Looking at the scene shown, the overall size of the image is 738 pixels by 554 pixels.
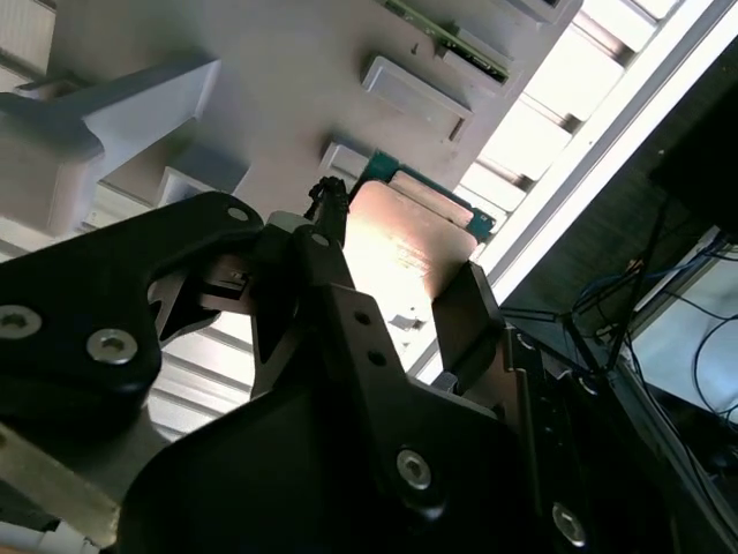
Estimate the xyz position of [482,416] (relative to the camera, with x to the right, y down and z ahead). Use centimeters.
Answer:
(2.3, 2.9, 9.2)

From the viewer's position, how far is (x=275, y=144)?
0.821ft

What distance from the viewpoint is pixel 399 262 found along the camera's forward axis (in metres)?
0.151

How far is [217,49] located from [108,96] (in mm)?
100

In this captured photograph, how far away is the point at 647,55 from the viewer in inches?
9.10

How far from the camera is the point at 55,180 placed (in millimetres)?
116

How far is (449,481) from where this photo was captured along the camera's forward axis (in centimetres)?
6.7

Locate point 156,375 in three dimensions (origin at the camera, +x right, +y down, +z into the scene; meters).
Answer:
(-0.031, 0.015, 0.068)

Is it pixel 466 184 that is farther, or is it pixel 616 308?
pixel 616 308

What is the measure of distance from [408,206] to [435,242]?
0.052 feet

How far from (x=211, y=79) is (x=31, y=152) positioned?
138mm

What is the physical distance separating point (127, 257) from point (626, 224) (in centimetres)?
133.9

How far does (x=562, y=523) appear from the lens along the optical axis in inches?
2.69

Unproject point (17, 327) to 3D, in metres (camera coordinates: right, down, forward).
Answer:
(-0.048, 0.007, 0.062)

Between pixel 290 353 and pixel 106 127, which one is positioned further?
pixel 106 127

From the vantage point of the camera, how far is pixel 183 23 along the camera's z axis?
220mm

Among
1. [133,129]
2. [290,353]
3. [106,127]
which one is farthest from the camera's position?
[133,129]

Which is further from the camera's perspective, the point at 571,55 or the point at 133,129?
the point at 571,55

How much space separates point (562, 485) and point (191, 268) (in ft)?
0.273

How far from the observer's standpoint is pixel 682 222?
117.0cm

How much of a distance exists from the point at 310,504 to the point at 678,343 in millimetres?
1463

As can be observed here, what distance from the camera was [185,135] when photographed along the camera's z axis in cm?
24.8

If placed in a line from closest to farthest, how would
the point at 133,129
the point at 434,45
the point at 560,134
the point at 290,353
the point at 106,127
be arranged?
the point at 290,353 → the point at 106,127 → the point at 133,129 → the point at 434,45 → the point at 560,134
